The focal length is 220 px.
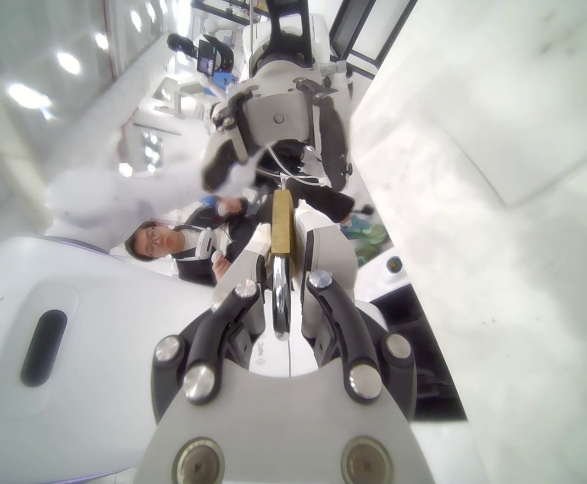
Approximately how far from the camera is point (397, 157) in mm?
347

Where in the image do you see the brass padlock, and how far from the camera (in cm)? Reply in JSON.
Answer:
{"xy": [282, 220], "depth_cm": 11.9}

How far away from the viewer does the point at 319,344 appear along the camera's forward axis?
0.283 feet

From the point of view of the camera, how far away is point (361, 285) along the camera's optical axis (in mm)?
770

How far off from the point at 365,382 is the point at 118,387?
0.874 feet

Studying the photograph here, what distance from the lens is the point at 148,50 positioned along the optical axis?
414.1cm

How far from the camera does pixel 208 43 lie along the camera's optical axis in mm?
1808

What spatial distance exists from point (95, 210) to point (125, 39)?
562.9 centimetres

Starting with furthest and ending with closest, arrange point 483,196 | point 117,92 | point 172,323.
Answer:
point 117,92, point 172,323, point 483,196

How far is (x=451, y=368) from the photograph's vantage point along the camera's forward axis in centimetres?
22.8

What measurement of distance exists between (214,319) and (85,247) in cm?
32.2

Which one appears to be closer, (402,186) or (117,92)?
(402,186)

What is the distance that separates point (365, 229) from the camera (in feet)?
3.76

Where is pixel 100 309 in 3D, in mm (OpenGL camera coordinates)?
(-206, -83, -226)

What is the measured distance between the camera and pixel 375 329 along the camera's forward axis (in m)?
0.08

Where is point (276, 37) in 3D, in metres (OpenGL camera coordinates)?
(-0.013, 0.178, -0.193)

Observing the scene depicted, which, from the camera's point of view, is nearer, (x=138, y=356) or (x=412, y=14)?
(x=138, y=356)

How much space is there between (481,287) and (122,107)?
5555 millimetres

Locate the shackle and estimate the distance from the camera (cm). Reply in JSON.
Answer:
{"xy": [279, 303], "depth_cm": 9.9}
